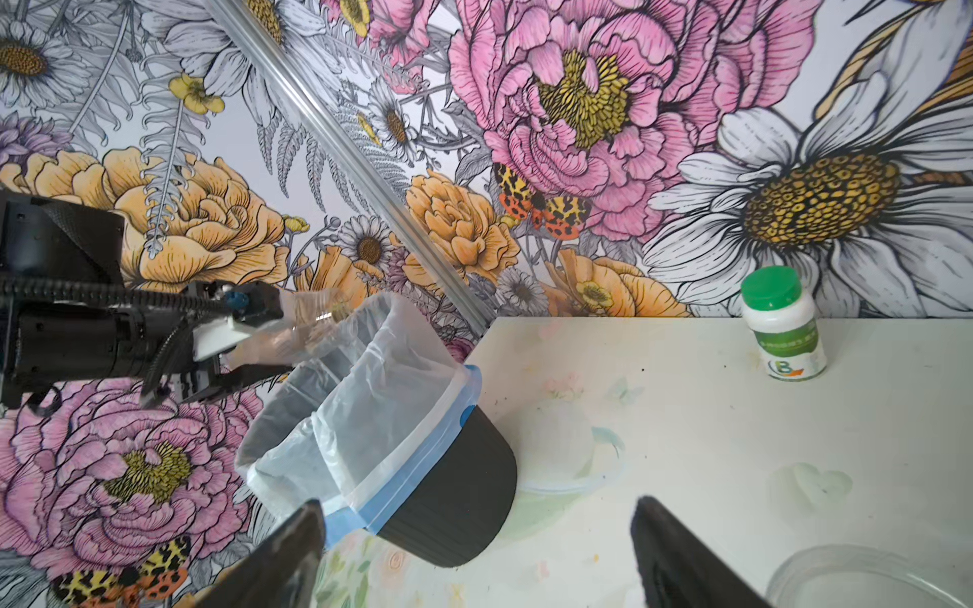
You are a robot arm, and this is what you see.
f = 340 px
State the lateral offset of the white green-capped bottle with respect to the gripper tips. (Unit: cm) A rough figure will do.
25 cm right
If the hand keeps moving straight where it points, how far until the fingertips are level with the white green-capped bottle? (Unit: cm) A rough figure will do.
20 cm
